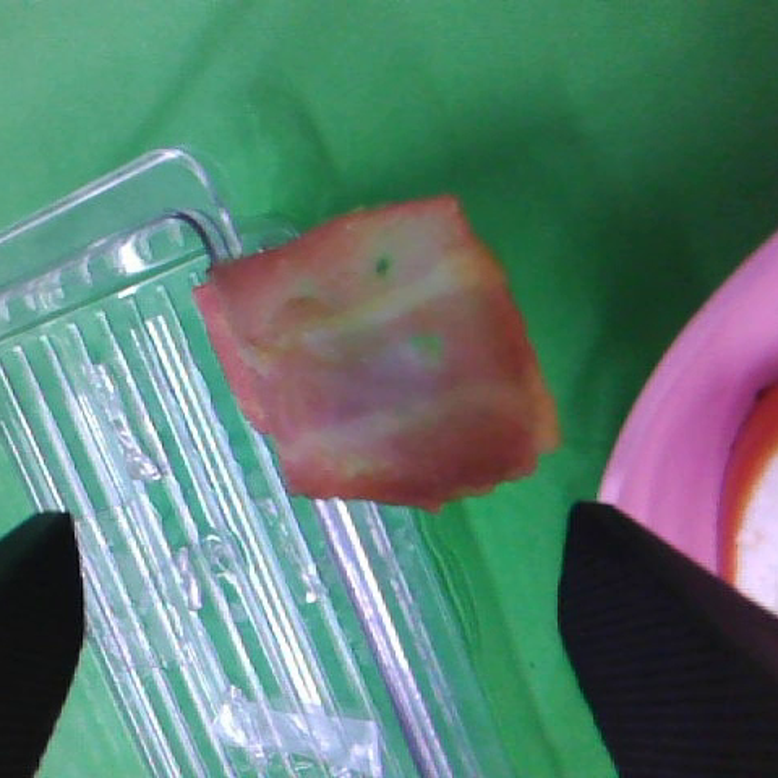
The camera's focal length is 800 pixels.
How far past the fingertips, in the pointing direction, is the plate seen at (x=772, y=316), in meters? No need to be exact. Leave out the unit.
0.04
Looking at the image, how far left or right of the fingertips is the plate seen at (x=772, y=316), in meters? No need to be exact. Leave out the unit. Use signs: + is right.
+0.08
